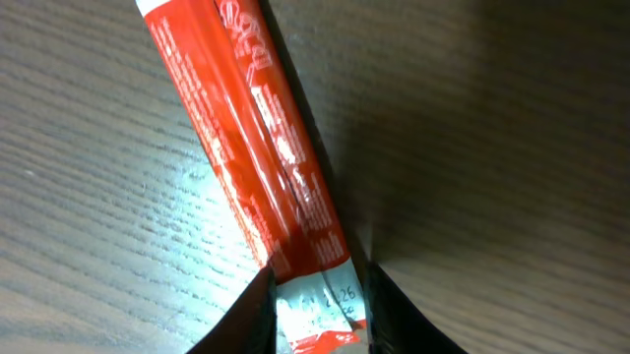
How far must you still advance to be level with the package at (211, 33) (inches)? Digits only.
0.6
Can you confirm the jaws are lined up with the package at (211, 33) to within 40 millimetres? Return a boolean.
false
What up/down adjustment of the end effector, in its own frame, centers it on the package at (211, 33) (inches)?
up: 2.8
